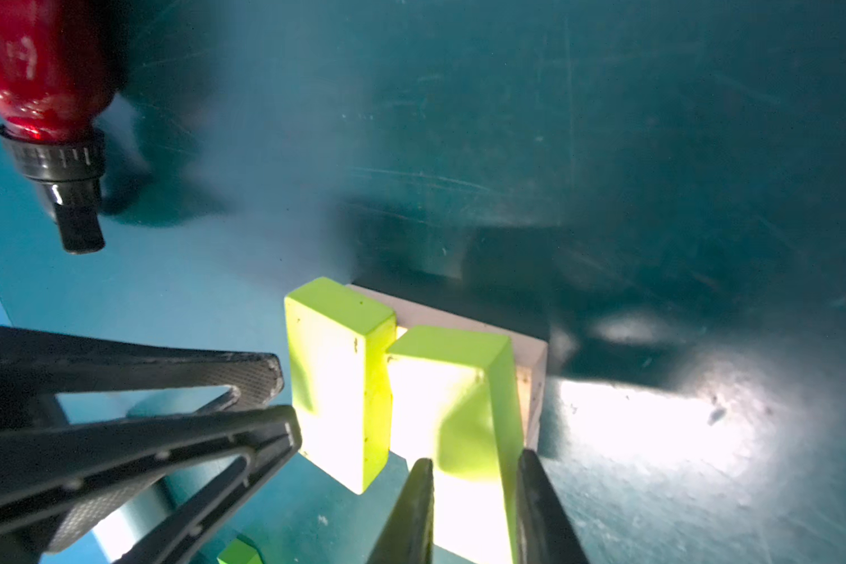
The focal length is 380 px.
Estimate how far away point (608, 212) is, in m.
0.09
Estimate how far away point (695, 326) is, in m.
0.09
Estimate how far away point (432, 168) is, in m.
0.11
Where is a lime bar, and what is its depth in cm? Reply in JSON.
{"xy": [340, 325], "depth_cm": 10.1}
